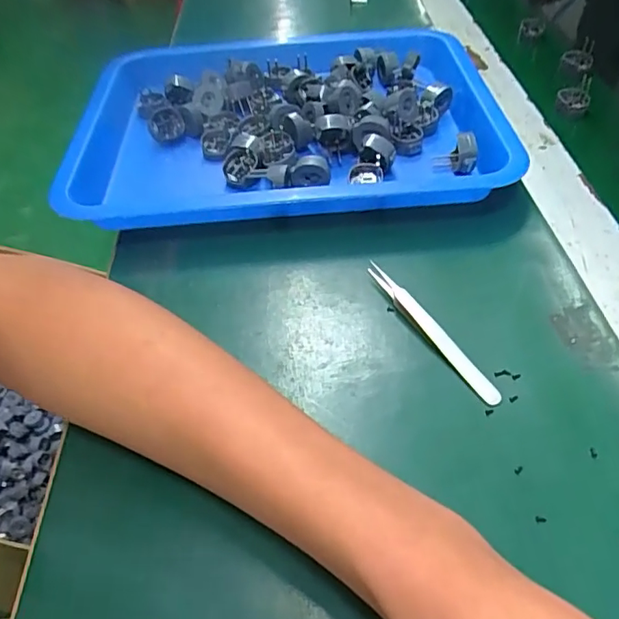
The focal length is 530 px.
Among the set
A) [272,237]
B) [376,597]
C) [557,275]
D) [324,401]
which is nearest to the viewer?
[376,597]

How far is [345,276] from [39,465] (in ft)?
2.258

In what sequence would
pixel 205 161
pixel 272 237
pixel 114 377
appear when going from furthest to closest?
pixel 205 161
pixel 272 237
pixel 114 377

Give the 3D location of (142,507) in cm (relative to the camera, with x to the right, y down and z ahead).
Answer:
(-7.8, 9.2, 24.7)

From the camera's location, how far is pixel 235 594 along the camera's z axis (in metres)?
0.219

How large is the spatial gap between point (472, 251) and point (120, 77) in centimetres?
38.1

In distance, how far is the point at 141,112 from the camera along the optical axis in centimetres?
49.7

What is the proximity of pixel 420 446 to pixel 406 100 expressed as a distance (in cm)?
28.1

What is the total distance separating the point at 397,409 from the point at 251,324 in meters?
0.101

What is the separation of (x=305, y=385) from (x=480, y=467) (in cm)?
9.6

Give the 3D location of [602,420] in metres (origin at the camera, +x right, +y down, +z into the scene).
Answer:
(0.141, 0.053, 0.256)

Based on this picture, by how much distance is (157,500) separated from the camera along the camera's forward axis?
25.0 cm

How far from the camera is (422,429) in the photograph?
265 millimetres

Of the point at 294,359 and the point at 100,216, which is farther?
the point at 100,216

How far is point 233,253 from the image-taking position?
365mm

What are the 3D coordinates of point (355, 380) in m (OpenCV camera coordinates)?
(0.025, 0.038, 0.287)

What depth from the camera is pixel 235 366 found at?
0.778 ft

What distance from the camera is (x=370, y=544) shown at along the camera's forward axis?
0.573ft

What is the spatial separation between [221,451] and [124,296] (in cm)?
10.1

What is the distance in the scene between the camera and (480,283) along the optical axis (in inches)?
13.26

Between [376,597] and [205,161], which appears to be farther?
[205,161]

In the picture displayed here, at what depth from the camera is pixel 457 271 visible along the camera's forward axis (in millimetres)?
345
